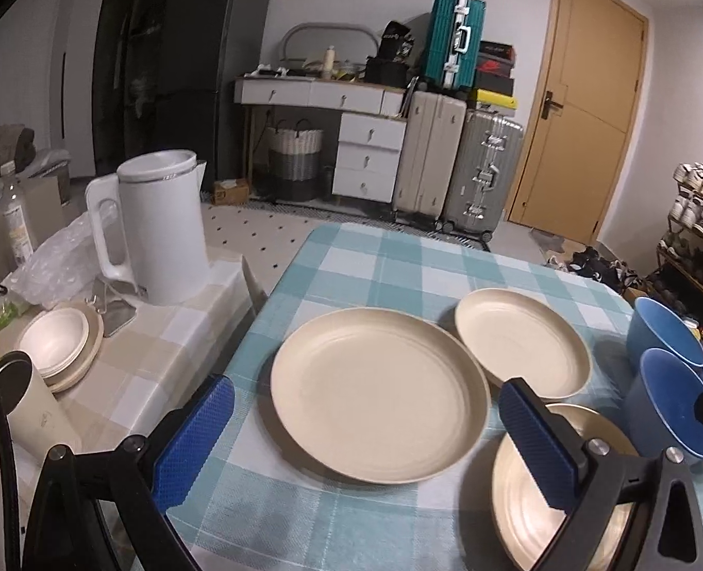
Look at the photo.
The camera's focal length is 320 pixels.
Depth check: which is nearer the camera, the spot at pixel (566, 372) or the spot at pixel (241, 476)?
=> the spot at pixel (241, 476)
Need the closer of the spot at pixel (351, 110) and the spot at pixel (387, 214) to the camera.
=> the spot at pixel (351, 110)
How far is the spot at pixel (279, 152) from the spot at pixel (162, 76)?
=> 4 feet
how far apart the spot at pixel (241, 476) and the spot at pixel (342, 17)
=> 9 feet
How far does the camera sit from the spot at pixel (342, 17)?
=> 6 feet
